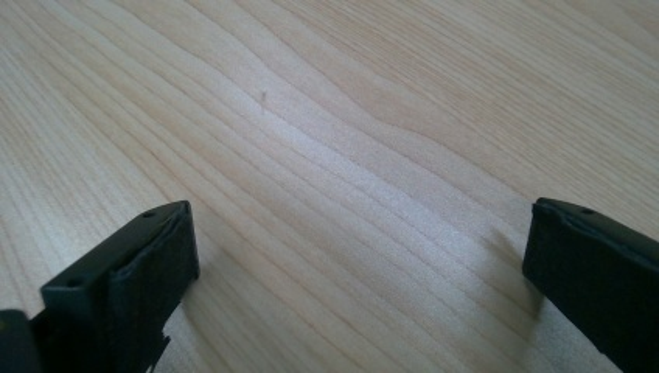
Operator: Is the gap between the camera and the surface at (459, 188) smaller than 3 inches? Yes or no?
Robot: No.
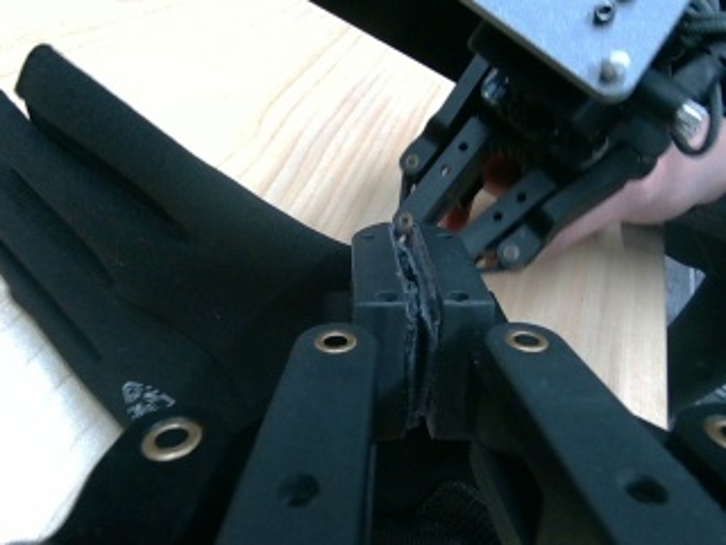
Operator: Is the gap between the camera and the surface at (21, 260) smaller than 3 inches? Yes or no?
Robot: No.
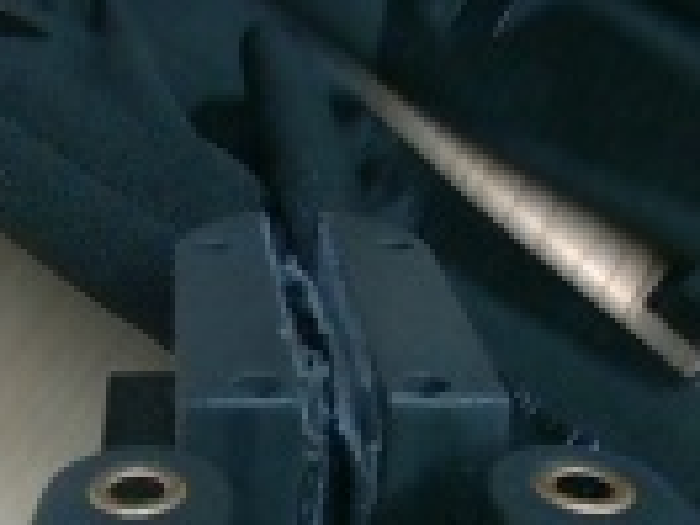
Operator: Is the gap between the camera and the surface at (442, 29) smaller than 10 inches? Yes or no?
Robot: Yes.
